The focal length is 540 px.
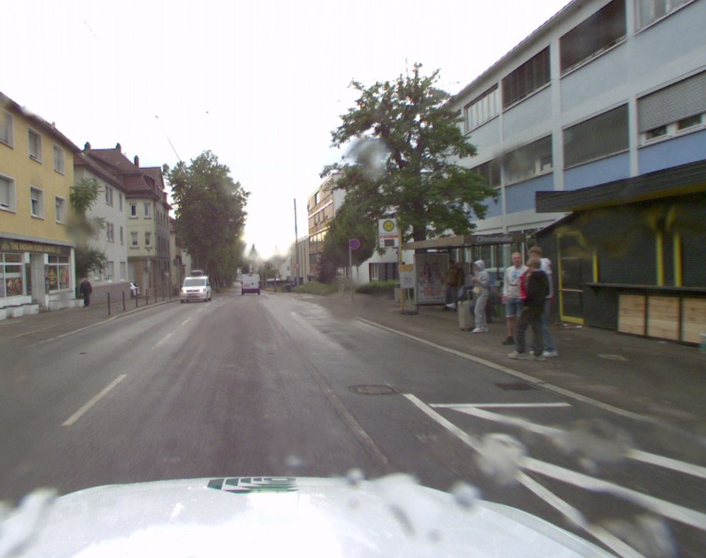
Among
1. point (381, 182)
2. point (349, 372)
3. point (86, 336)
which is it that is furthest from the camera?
point (381, 182)

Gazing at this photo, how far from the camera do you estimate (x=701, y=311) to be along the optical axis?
34.9 ft

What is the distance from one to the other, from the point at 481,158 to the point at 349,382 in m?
22.3

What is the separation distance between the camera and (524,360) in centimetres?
983

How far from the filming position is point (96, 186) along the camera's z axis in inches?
1220

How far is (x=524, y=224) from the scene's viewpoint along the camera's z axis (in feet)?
81.0

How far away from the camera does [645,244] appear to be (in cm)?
1205

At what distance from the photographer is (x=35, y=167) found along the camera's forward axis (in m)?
23.7

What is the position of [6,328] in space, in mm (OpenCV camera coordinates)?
(-11417, 1625, 15822)

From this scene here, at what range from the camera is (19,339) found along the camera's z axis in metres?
13.0

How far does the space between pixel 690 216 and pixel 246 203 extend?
55254 millimetres

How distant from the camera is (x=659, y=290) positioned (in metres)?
11.7

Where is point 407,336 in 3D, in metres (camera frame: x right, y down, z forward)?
(1.15, 1.39, 13.75)

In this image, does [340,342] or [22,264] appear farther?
[22,264]

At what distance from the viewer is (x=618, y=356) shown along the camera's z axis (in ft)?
33.2

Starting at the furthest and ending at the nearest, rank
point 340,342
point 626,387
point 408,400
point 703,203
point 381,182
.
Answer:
1. point 381,182
2. point 340,342
3. point 703,203
4. point 626,387
5. point 408,400

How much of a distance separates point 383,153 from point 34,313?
17203mm

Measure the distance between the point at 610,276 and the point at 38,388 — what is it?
11.7m

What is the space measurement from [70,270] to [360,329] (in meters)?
21.7

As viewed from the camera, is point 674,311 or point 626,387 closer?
point 626,387

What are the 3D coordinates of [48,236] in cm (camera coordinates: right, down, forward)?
(-1570, -213, 2512)

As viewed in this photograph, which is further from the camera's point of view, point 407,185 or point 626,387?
point 407,185

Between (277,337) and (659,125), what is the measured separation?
40.7ft
